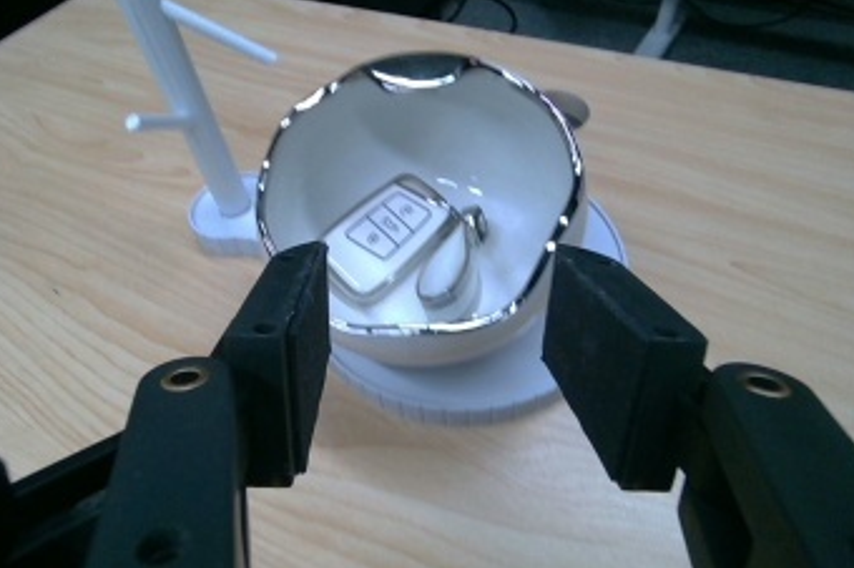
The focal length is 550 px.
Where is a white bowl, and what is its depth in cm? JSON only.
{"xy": [428, 136], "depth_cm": 27.0}
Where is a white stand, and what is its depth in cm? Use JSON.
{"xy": [151, 11], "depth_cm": 23.7}
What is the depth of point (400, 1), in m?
1.641
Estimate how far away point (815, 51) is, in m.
1.432
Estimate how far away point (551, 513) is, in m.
0.219
